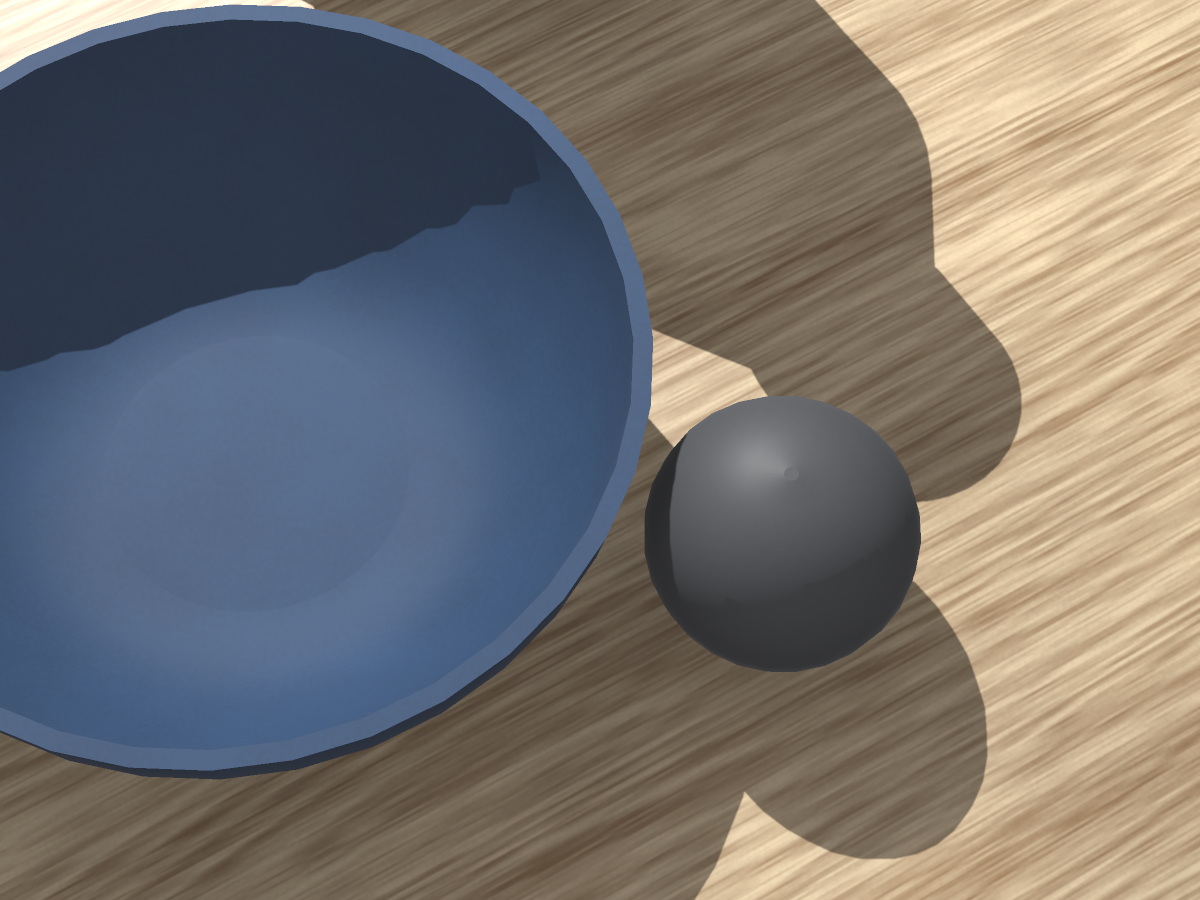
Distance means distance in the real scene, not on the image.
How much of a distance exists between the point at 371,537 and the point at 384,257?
50mm

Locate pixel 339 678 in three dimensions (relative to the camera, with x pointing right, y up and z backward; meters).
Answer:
(-0.041, -0.036, -0.367)

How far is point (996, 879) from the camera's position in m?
0.36

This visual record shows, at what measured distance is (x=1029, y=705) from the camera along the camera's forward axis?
1.230 feet

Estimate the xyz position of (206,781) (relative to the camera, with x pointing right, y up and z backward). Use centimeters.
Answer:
(-6.2, -5.2, -36.9)

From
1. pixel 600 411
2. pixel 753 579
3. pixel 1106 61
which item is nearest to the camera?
pixel 753 579

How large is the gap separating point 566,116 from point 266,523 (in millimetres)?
96

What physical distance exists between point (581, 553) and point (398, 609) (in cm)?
4.9

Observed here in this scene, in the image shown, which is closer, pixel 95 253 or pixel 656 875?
pixel 656 875

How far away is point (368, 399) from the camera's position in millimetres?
394

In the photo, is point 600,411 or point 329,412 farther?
point 329,412

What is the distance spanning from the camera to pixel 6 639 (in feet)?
1.19

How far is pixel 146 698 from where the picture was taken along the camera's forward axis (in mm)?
363

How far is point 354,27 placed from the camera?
1.245 ft

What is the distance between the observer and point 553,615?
1.118 feet

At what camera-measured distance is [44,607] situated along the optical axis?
1.223 feet

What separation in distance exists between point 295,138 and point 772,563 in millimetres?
116
